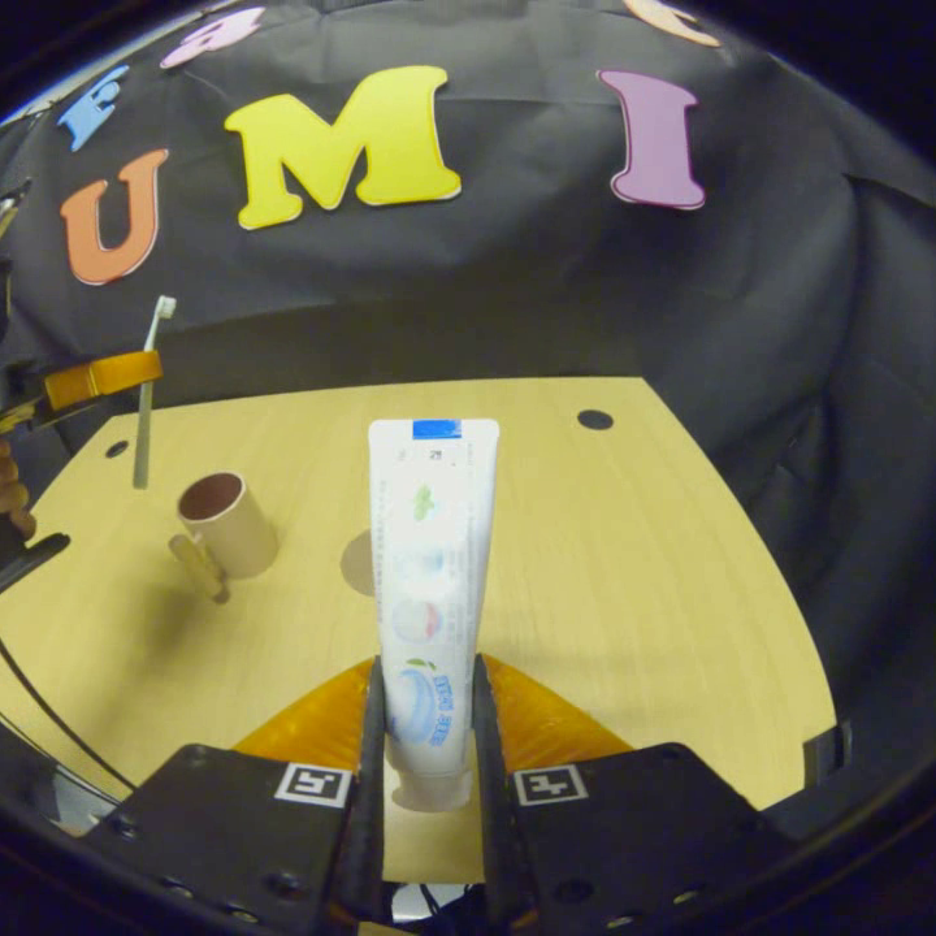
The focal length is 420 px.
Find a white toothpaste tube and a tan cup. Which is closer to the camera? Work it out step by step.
White toothpaste tube: at (432, 520), depth ≈ 10.1 cm
Tan cup: at (229, 524), depth ≈ 34.1 cm
Depths: 10.1 < 34.1
Closer: white toothpaste tube
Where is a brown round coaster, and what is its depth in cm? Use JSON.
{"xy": [356, 563], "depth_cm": 39.9}
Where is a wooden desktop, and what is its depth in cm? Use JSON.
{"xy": [642, 585], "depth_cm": 34.7}
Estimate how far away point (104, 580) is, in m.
0.39
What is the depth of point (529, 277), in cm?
53.7
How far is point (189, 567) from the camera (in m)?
0.32
